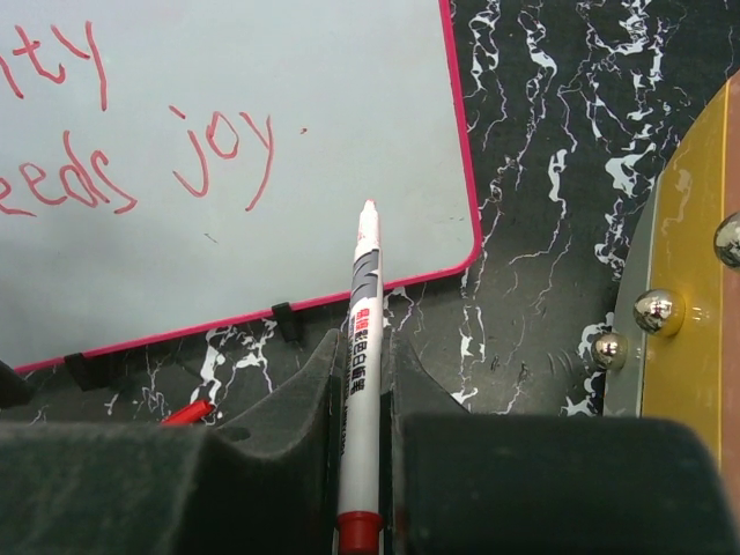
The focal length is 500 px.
camera-to-spot at x=216, y=414 minus camera-to-spot at x=193, y=156 (cm)? Round it. Don't use digits. Answer: Six centimetres.
Report the depth value at the spot at x=186, y=355. In cm, please. Round it. Don't use digits. Answer: Forty centimetres.
distance from the spot at x=220, y=29 to the spot at x=517, y=377 (cm)? Round it. Don't use digits. Answer: Twenty-nine centimetres.
